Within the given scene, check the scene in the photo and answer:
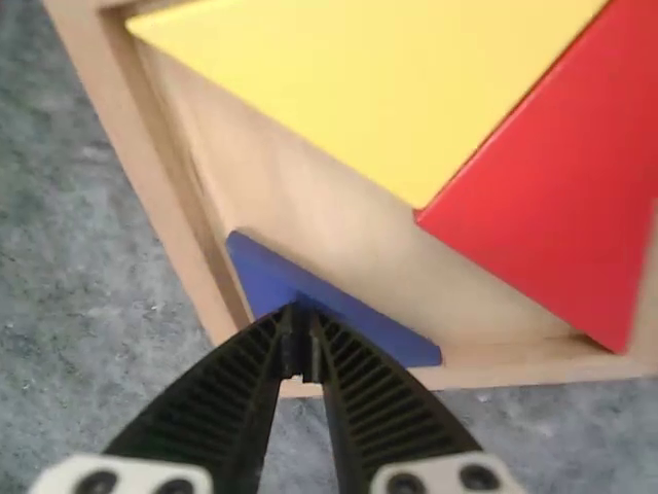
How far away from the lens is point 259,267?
127 millimetres

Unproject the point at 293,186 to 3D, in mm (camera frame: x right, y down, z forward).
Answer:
(-8, -14, 120)

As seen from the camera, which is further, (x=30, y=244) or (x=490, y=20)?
(x=30, y=244)

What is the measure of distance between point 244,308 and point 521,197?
0.08 meters

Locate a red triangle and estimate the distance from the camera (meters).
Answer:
(556, 196), 0.106 meters

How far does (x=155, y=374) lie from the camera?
0.17m

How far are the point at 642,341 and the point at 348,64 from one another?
0.358ft

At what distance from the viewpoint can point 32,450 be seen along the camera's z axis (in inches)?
8.02

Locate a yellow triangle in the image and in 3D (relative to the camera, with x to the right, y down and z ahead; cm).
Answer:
[381, 81], at (1.2, -3.2, 9.4)

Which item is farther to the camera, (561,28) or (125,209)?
(125,209)

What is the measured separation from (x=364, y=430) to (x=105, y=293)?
3.90 inches

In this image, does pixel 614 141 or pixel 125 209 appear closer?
pixel 614 141

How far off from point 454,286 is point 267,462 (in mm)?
116

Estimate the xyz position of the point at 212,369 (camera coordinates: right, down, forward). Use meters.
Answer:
(-0.023, 0.026, 0.097)

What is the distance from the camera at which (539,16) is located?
0.09m

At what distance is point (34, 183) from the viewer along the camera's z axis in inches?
4.99

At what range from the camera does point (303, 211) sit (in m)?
0.12

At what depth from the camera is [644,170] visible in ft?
0.33

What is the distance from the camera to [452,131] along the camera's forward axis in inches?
3.89
